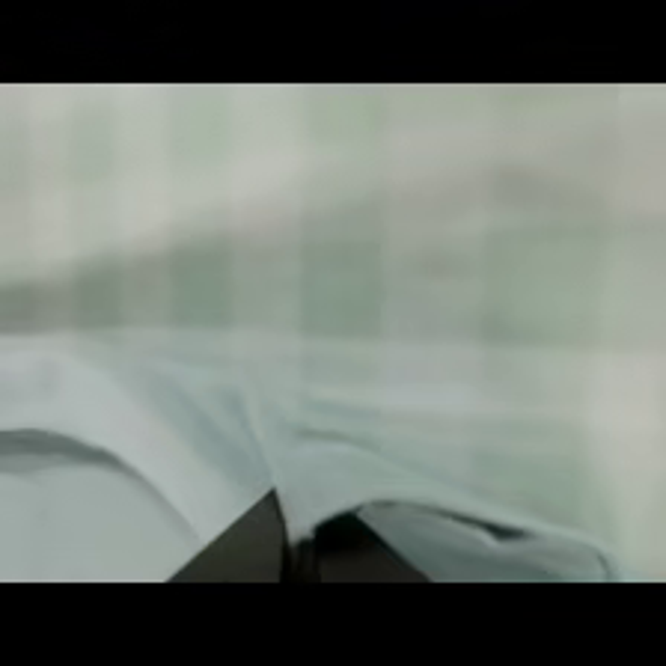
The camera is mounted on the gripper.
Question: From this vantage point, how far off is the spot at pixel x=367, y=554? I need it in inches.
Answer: 5.6

